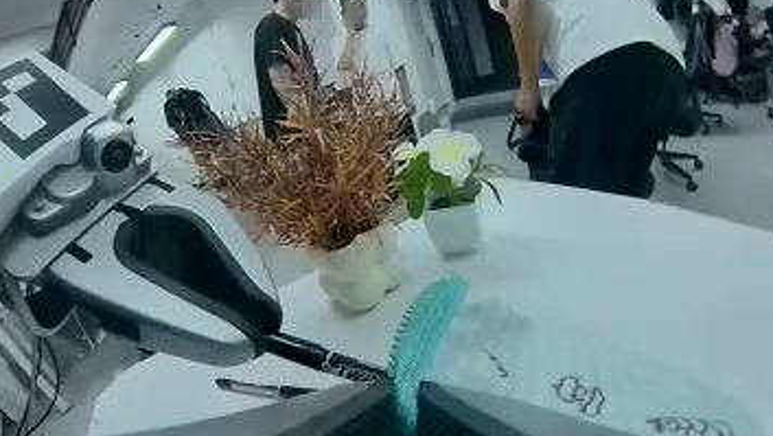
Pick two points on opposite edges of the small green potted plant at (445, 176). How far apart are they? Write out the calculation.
Physical span ≈ 14.3 cm
Edges: (432, 133), (469, 252)
Span in pixels = √((469 − 432)² + (252 − 133)²) = 125 px
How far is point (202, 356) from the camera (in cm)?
12.6
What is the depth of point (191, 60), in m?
3.982
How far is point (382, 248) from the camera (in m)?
0.340
